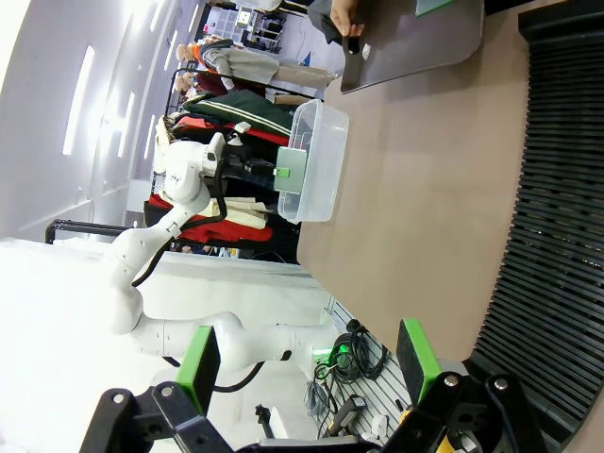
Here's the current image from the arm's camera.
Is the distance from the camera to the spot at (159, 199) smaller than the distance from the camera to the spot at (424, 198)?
no
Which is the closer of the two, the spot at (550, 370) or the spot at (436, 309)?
the spot at (550, 370)
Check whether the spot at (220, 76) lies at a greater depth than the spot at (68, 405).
yes
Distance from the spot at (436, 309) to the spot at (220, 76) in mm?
approximately 2888mm
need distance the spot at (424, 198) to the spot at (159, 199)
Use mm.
approximately 1666mm
